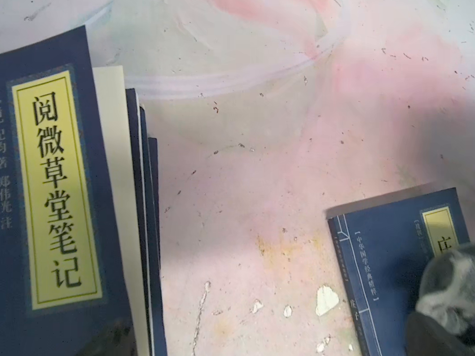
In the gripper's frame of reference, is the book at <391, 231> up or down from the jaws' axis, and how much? 0.075 m down.
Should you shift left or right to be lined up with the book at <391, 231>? Right.
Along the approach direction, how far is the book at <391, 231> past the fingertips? 0.124 m.
